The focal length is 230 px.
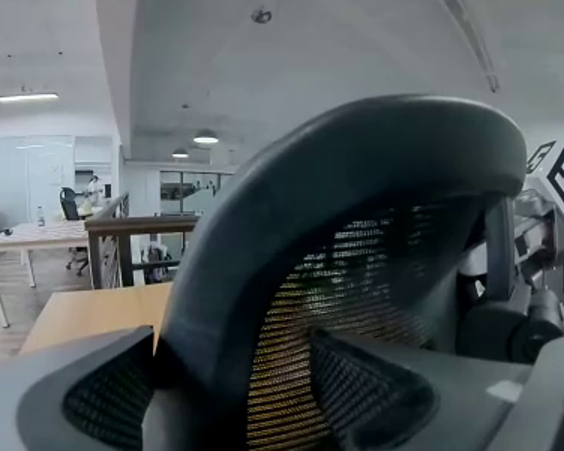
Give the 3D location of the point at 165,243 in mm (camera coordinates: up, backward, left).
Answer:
(-762, -8402, 4704)

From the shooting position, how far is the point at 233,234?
0.093 metres

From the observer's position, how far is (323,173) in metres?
0.096

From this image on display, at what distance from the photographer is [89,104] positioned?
382.1 centimetres

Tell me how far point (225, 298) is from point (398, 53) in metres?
4.942

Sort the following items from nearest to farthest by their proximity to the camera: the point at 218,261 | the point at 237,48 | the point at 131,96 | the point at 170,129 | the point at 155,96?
the point at 218,261 → the point at 131,96 → the point at 237,48 → the point at 155,96 → the point at 170,129

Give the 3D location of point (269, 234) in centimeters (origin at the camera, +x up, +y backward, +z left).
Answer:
(-0.4, -9.5, 0.5)

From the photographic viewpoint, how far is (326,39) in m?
3.105

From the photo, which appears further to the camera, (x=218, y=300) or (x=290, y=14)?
(x=290, y=14)

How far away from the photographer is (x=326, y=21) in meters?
2.681

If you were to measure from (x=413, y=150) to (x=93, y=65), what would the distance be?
5.824 meters

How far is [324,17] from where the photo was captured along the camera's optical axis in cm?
258.4

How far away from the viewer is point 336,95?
16.545ft

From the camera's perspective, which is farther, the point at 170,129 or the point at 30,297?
the point at 170,129

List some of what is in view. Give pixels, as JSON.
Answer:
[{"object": "curved mesh backrest", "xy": [357, 188]}]

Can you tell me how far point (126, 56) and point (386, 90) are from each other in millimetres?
5341

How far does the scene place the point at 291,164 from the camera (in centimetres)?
9.4

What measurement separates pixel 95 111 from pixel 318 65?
5.263 m
